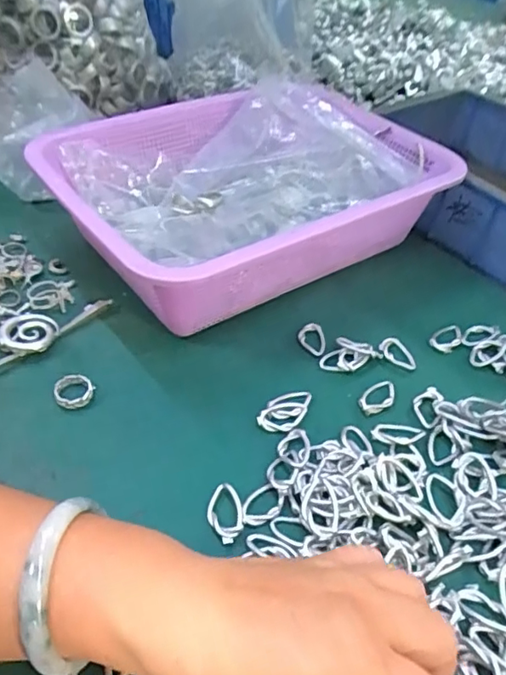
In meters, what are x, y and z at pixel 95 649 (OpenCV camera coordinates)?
(-0.057, 0.113, 0.191)

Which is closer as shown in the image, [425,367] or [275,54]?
[425,367]

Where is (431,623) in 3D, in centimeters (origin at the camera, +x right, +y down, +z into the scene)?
(7.0, 11.3, 21.2)

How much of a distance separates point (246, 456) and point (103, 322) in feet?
0.512

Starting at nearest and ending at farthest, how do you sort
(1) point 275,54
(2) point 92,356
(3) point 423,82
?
(2) point 92,356 < (1) point 275,54 < (3) point 423,82

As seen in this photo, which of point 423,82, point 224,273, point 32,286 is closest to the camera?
point 224,273

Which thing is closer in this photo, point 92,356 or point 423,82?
point 92,356

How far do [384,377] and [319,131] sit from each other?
21.9 cm

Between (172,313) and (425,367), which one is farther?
(425,367)

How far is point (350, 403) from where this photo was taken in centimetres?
36.4

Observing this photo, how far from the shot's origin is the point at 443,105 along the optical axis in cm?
62.3

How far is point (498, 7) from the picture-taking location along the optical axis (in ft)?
6.272

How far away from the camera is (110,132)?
0.469m

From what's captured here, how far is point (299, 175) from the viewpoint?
477mm

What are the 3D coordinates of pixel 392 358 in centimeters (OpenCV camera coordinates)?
(10.0, 1.5, 39.7)

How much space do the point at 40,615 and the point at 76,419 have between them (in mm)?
161

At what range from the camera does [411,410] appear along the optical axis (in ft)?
1.193

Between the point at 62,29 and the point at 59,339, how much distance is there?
29.8cm

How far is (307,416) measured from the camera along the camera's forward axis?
0.349 meters

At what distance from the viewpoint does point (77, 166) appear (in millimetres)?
440

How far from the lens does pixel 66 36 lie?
51.0 cm

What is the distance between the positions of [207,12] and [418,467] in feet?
1.723

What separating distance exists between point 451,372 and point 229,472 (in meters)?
0.183
